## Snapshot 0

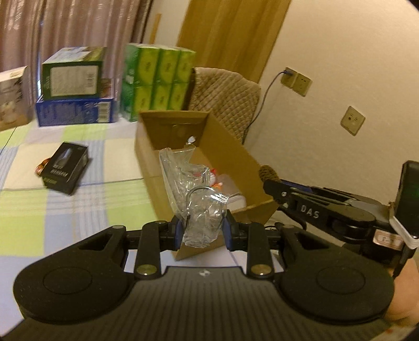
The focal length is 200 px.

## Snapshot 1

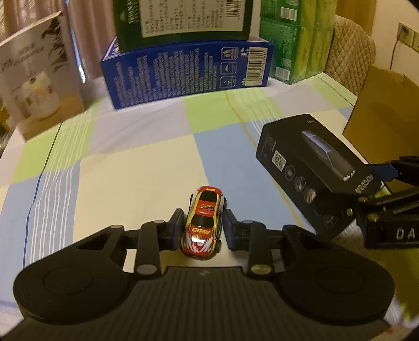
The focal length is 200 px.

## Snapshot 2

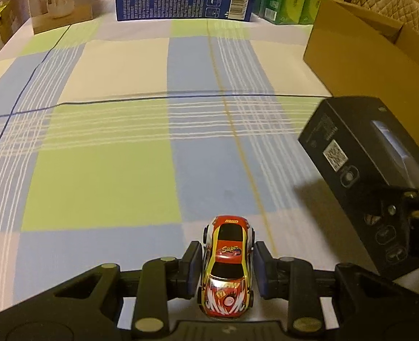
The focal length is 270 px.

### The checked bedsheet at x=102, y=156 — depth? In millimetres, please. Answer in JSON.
{"estimate_mm": 258}

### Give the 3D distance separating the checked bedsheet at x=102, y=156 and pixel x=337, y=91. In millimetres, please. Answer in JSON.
{"estimate_mm": 331}

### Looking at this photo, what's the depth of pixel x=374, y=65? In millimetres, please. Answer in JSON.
{"estimate_mm": 272}

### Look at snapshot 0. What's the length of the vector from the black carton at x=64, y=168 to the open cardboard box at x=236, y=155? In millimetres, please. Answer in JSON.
{"estimate_mm": 407}

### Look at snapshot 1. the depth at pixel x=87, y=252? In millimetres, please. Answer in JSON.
{"estimate_mm": 62}

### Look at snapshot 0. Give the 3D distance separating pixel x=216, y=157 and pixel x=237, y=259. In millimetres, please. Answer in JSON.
{"estimate_mm": 290}

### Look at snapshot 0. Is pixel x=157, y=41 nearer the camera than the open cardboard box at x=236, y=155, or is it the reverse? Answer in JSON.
{"estimate": "open cardboard box at x=236, y=155"}

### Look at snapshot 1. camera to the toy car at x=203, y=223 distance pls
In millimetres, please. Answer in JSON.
{"estimate_mm": 140}

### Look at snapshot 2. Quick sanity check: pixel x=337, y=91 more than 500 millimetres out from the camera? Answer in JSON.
{"estimate": false}

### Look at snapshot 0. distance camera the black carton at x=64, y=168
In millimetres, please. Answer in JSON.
{"estimate_mm": 353}

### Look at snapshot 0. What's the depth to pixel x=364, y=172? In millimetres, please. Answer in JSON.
{"estimate_mm": 565}

